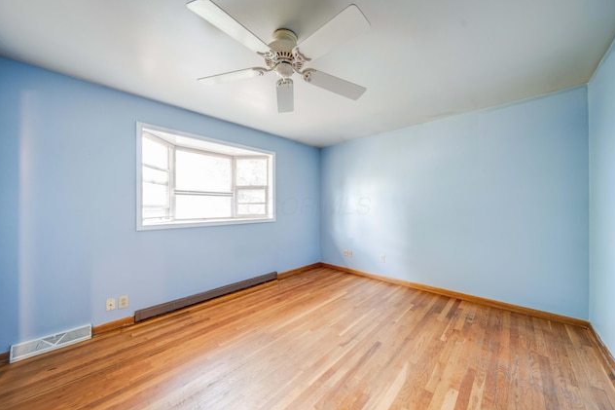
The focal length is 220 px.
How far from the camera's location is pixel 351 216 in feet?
13.5

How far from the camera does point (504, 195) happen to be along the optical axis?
264 centimetres

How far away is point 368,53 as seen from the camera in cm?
175

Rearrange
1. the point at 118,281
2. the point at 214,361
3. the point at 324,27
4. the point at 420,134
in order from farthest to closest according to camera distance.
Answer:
the point at 420,134 > the point at 118,281 > the point at 214,361 > the point at 324,27

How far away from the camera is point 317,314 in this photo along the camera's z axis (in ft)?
8.40

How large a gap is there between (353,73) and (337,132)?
5.54ft

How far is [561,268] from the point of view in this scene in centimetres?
233

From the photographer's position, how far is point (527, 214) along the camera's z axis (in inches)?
99.0

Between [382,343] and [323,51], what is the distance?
2379 millimetres

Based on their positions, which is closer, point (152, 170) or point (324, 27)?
point (324, 27)

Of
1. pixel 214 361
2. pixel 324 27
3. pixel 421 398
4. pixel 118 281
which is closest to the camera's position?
pixel 324 27

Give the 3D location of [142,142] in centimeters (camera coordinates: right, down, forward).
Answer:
(-184, -70, 251)

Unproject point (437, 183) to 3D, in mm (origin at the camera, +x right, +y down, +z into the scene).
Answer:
(1834, -300, 3136)

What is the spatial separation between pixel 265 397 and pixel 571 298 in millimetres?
3129

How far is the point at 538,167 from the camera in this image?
2.45 meters

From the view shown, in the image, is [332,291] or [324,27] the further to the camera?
[332,291]

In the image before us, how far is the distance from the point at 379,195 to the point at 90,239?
371cm

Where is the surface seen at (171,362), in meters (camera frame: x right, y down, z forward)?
(-1.08, 1.26, 1.78)

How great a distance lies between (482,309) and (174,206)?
13.5ft

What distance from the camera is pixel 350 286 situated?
11.2ft

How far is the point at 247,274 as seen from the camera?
11.2ft

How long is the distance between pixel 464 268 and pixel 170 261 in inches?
147

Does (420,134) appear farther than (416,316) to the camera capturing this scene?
Yes
